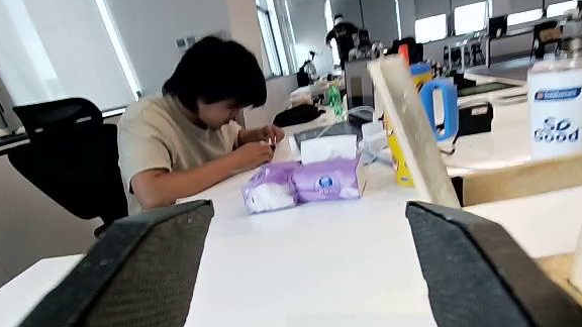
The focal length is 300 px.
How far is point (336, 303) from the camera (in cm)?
32.1
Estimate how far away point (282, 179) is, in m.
0.571
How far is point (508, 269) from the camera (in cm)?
5.7
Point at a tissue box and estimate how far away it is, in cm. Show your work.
Location: (334, 179)
Endpoints: (326, 162), (332, 198)
Size in pixels = sqrt((332 - 326)^2 + (198 - 162)^2) = 36 px
Real size: about 6.8 cm
Distance = focal length * real size / size in pixels = 300 * 6.8 / 36 = 56.7 cm
